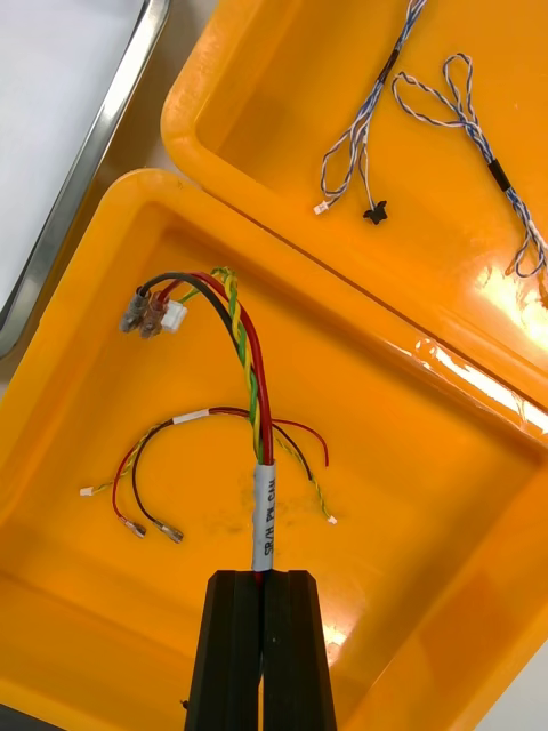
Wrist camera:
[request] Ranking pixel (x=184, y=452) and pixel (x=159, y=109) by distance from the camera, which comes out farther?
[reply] pixel (x=184, y=452)
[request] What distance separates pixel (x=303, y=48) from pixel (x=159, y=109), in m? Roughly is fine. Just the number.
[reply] 0.09
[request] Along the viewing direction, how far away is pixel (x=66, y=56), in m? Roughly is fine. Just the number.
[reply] 0.25
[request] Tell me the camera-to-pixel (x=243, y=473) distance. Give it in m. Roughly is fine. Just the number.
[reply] 0.31
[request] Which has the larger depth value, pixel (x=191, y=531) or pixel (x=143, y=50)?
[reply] pixel (x=191, y=531)
